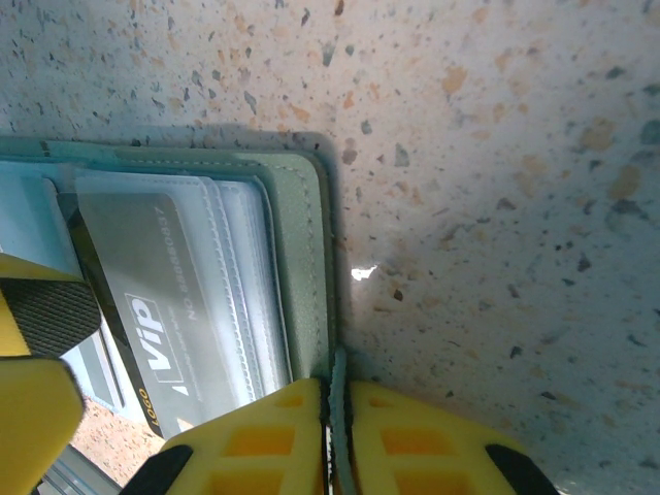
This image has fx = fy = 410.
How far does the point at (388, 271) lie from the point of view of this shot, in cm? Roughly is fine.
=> roughly 8 cm
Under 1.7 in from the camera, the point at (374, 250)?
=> nope
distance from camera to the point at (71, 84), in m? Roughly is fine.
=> roughly 0.11 m
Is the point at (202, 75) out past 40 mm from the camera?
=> yep
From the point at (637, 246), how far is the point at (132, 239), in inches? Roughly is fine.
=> roughly 4 in
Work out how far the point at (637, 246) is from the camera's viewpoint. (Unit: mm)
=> roughly 53 mm
